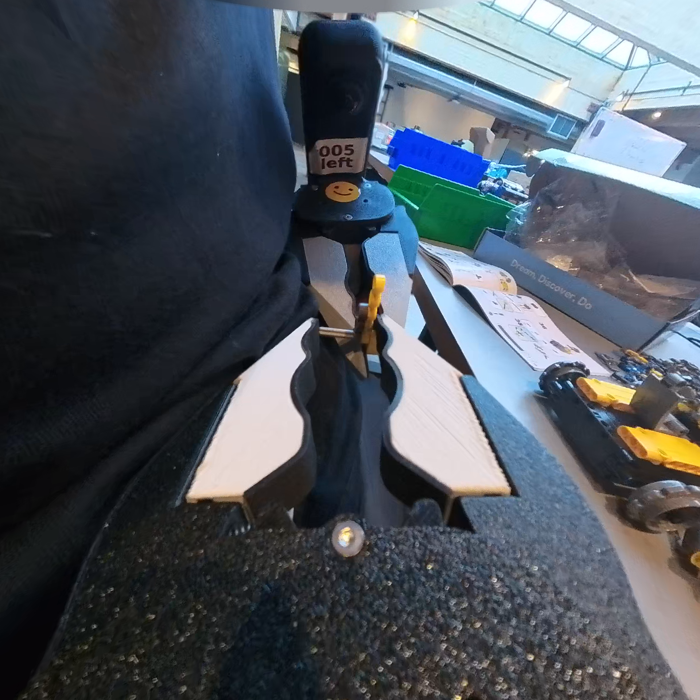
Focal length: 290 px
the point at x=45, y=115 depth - 0.062 m.
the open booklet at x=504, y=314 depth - 0.389 m.
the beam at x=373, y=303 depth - 0.137 m.
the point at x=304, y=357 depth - 0.105 m.
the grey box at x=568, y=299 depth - 0.480 m.
